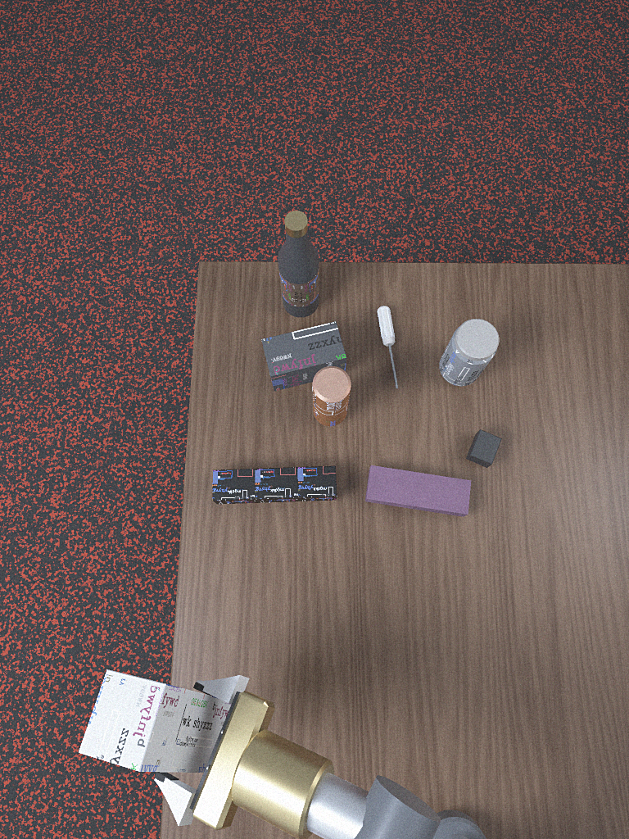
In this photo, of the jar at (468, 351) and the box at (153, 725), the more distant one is the jar.
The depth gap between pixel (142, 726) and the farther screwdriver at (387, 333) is 0.429 meters.
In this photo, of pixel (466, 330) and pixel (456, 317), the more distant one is pixel (456, 317).
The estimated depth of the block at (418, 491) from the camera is 0.912 meters.
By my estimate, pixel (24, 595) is 1.620 meters from the camera.
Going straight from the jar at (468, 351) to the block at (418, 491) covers 0.215 meters.
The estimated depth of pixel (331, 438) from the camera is 0.965 meters.
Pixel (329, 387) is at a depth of 0.846 meters.
